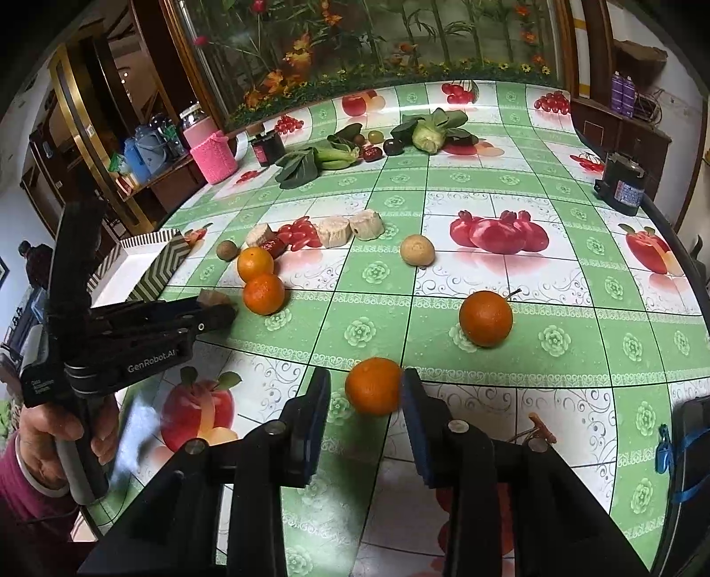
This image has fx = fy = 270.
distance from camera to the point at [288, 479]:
6.6 cm
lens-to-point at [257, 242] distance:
24.6 cm
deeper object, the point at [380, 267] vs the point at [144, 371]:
the point at [380, 267]
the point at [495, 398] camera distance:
12.8 cm
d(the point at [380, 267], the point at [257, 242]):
12.6 cm
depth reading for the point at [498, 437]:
11.4 cm
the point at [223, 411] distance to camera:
15.7 cm
